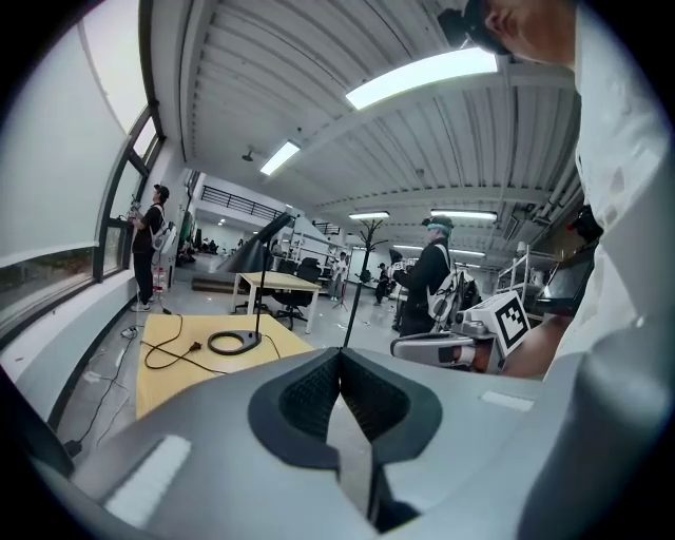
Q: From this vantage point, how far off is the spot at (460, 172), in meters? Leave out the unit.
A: 1.81
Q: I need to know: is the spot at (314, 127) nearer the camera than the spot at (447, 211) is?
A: Yes.
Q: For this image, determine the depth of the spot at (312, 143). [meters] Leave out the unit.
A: 1.87
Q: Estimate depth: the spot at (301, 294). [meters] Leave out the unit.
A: 2.44
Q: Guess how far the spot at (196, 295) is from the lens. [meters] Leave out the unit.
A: 2.36
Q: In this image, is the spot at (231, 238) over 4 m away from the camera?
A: Yes.
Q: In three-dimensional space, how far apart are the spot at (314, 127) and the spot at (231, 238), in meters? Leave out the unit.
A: 5.22
